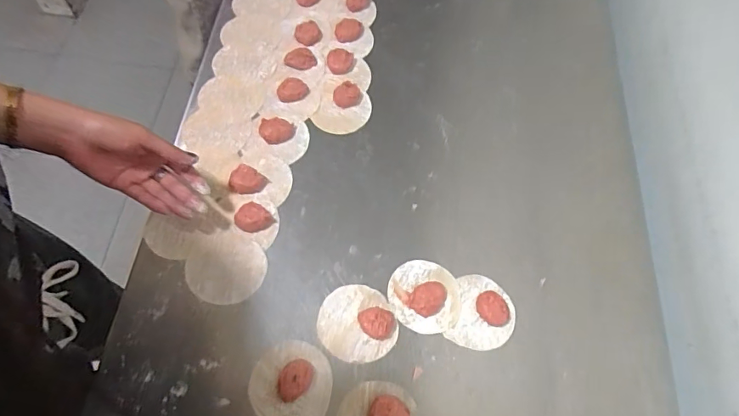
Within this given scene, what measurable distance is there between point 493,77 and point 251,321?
484 mm

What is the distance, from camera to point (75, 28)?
5.625ft

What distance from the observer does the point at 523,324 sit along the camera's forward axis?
0.538 m

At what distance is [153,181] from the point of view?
518 mm

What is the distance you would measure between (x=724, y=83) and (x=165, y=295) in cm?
72.2

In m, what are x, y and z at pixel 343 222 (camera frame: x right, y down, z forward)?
(-0.032, 0.017, 0.583)

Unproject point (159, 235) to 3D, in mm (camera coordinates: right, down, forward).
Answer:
(-242, 32, 551)

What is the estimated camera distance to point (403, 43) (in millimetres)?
736

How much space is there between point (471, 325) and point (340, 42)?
17.20 inches

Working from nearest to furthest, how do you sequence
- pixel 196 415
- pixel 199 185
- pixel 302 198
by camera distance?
pixel 196 415, pixel 199 185, pixel 302 198

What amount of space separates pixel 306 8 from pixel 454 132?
0.990 ft

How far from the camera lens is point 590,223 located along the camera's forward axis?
589 millimetres

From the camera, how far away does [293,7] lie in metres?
0.728

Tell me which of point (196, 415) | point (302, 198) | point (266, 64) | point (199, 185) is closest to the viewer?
point (196, 415)

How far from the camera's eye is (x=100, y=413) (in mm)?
451

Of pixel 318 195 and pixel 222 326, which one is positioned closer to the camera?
pixel 222 326

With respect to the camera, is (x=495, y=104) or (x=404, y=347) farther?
(x=495, y=104)

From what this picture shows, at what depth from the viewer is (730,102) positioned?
0.597m

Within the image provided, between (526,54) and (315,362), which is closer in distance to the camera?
(315,362)

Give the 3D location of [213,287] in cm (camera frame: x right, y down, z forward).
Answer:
(-17.2, 8.8, 52.9)

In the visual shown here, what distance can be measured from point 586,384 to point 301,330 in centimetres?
31.0

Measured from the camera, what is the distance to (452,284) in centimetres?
54.6

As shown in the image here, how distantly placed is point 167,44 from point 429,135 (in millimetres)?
1368
